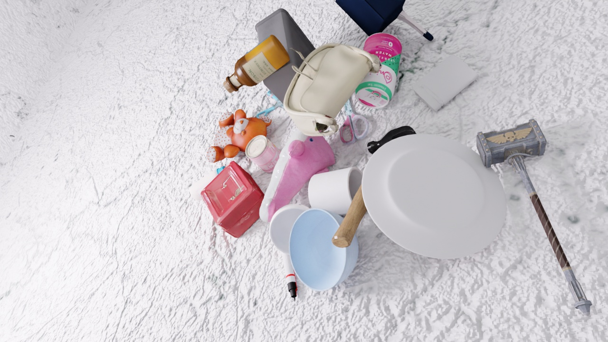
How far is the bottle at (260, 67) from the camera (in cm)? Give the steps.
Opposite edges: (226, 89), (283, 45)
True span ≈ 15.9 cm
Apparent span = √((283 − 226)² + (89 − 45)²) = 72 px
Focal length ≈ 440 px
Depth = focal length × true span ÷ apparent span = 440 × 15.9 ÷ 72 = 97.2 cm
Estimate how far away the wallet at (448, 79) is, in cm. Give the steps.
Opposite edges: (422, 100), (466, 63)
True span ≈ 12.0 cm
Apparent span = √((466 − 422)² + (100 − 63)²) = 57 px
Depth = focal length × true span ÷ apparent span = 440 × 12.0 ÷ 57 = 92.6 cm
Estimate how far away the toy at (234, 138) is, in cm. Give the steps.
Opposite edges: (239, 109), (217, 161)
True span ≈ 15.2 cm
Apparent span = √((239 − 217)² + (161 − 109)²) = 56 px
Depth = focal length × true span ÷ apparent span = 440 × 15.2 ÷ 56 = 119.4 cm
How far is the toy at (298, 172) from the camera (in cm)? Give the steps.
Opposite edges: (259, 212), (331, 149)
True span ≈ 21.4 cm
Apparent span = √((331 − 259)² + (212 − 149)²) = 96 px
Depth = focal length × true span ÷ apparent span = 440 × 21.4 ÷ 96 = 98.1 cm
